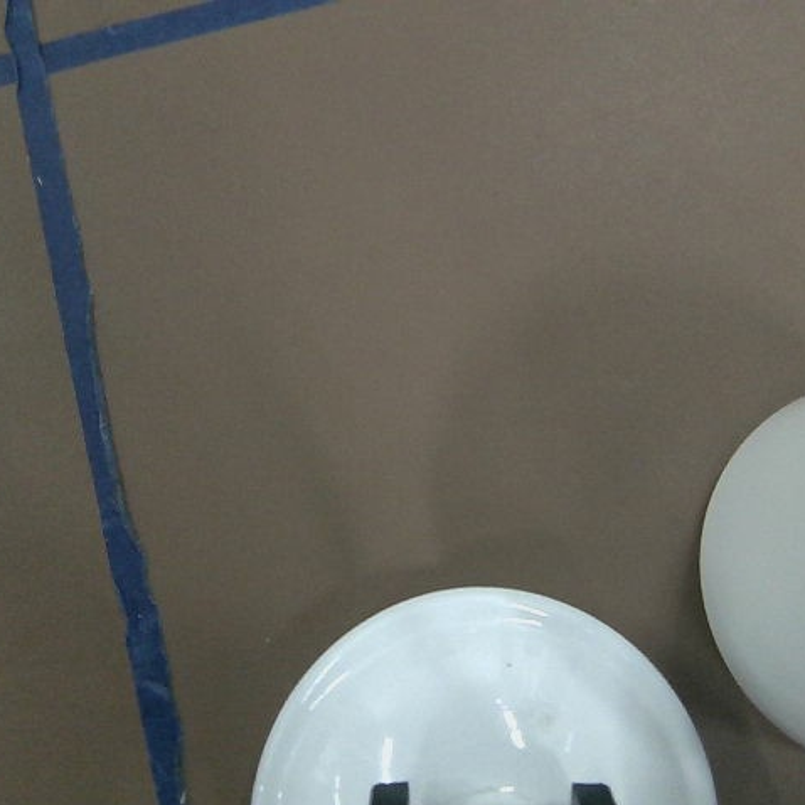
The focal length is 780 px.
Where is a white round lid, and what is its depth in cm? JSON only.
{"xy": [479, 698], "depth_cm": 19.2}
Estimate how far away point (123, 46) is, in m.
0.227
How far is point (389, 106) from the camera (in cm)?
22.5
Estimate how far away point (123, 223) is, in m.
0.220
